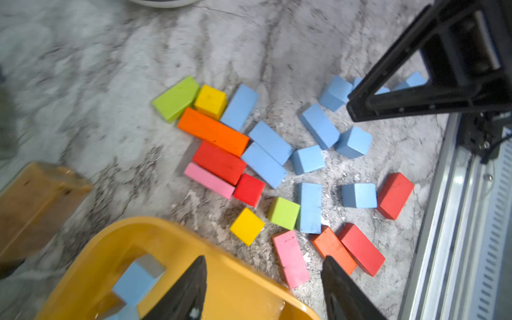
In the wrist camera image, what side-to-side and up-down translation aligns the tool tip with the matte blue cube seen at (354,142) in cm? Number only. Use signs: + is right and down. [12.4, -0.3]
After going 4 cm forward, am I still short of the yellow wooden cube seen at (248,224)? Yes.
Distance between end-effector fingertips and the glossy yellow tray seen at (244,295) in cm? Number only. 15.4
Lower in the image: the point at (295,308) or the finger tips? The point at (295,308).
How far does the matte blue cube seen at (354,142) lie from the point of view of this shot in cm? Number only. 23.9
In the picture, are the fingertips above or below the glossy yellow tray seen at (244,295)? Above.
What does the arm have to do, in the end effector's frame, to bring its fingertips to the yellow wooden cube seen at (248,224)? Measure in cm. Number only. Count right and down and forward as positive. [-1.5, 6.2, 8.9]
